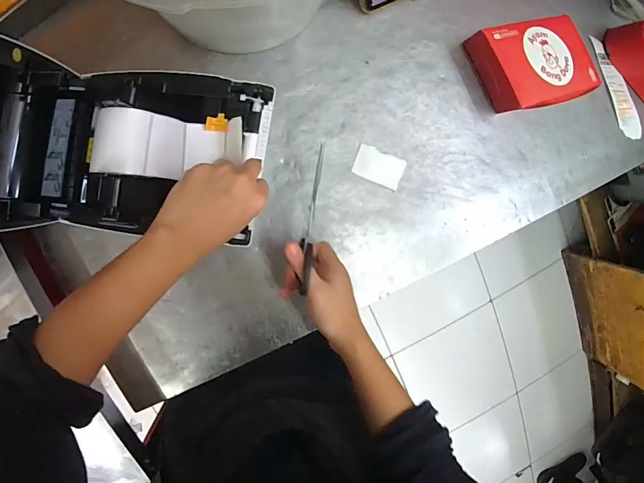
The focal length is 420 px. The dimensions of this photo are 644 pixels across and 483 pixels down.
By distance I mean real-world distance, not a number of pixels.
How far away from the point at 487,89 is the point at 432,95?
8.3 cm

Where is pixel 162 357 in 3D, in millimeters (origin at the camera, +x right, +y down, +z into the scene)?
(-201, 144, 486)

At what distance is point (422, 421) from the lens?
1.233ft

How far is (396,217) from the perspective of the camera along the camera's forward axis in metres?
0.517

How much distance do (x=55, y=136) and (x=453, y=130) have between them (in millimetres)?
479

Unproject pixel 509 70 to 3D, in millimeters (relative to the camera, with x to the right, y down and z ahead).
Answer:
(241, -222, 461)

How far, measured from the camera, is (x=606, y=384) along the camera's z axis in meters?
1.316

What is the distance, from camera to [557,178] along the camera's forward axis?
0.538m

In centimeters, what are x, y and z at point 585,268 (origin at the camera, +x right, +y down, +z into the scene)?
(91.7, 4.6, 123.9)

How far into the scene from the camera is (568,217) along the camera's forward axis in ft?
4.321

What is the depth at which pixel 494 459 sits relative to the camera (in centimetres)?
145.7

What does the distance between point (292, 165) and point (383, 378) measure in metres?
0.267

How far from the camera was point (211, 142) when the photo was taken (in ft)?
1.335

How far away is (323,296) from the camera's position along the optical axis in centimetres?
38.4

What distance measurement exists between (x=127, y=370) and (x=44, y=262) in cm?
18.1

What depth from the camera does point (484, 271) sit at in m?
1.309

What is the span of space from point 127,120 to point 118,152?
0.033m
